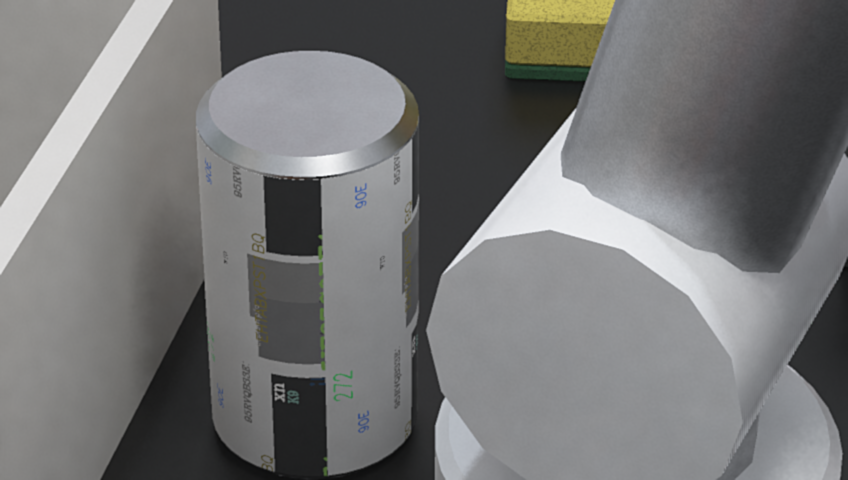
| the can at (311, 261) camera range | 739 mm |
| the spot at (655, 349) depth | 673 mm |
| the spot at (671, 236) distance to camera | 671 mm |
